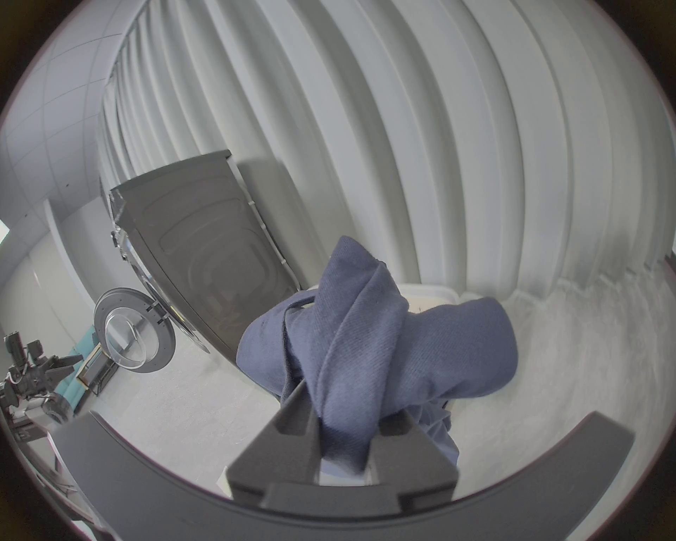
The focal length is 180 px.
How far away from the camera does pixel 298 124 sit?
488 millimetres

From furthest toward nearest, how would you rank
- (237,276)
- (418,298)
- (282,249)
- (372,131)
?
(282,249)
(237,276)
(372,131)
(418,298)

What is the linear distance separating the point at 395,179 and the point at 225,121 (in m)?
0.665

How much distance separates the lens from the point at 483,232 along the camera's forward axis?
480mm

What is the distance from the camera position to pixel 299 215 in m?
0.716

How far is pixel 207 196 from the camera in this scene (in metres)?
0.449

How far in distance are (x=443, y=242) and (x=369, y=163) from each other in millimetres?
319

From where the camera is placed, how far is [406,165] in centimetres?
46.5

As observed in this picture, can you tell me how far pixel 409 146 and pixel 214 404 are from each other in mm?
1266

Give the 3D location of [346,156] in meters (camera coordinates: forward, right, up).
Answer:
(0.500, 0.025, 0.340)

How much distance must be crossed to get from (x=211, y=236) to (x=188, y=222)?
77 millimetres

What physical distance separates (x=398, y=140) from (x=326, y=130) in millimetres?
226

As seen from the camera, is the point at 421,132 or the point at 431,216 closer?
the point at 421,132

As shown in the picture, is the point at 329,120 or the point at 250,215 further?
the point at 250,215

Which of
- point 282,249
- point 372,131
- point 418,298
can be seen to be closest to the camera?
point 418,298

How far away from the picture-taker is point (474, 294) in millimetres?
609

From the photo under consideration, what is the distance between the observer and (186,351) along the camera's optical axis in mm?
1100

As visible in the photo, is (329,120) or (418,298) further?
(329,120)

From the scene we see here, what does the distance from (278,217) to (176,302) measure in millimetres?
469

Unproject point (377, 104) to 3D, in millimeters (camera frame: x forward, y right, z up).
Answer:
(406, 112, 471)

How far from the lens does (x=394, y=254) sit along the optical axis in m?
0.592

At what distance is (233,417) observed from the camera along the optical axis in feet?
1.836

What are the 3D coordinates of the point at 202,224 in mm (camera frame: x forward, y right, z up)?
(435, -381, 128)
